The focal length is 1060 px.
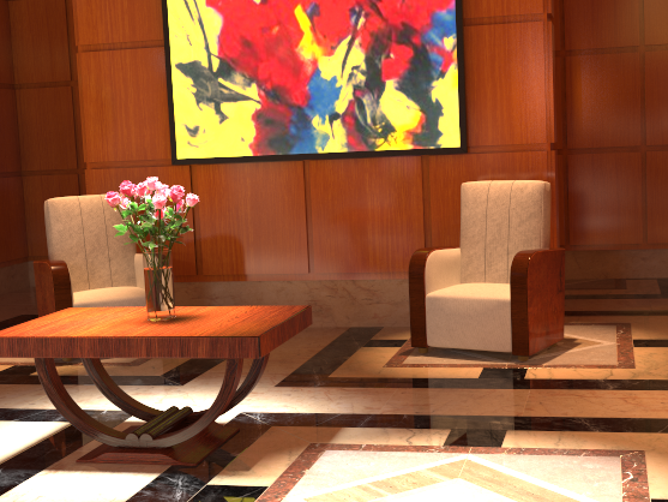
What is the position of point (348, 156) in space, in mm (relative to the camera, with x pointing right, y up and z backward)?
(94, 609, -6886)

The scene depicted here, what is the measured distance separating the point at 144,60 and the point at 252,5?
87cm

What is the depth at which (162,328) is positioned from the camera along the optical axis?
13.9 ft

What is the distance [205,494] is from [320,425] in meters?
0.94

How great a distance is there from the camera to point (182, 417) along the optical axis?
4.59 metres

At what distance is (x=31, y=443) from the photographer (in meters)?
4.65

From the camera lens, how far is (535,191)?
6100 mm

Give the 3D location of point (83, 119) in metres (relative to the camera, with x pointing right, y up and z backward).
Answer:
(-1.74, 0.91, -7.44)

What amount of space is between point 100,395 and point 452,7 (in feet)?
10.4

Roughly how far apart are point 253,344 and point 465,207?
8.77ft

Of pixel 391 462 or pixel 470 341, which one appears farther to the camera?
pixel 470 341

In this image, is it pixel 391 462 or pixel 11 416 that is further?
pixel 11 416

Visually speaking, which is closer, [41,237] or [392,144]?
[392,144]

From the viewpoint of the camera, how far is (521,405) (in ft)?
16.0

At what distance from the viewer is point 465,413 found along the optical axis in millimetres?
4767

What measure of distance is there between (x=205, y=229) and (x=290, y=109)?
1025 mm

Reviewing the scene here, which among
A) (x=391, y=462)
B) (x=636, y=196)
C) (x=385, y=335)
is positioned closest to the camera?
(x=391, y=462)

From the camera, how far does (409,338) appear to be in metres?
6.63

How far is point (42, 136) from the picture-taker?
9.91 metres

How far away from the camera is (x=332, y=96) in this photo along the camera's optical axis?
22.6 ft

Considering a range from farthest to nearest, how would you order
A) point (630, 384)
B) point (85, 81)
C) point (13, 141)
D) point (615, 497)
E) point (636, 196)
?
point (13, 141) → point (636, 196) → point (85, 81) → point (630, 384) → point (615, 497)

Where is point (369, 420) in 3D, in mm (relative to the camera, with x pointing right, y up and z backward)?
(161, -757, -4730)

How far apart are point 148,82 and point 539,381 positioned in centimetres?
350
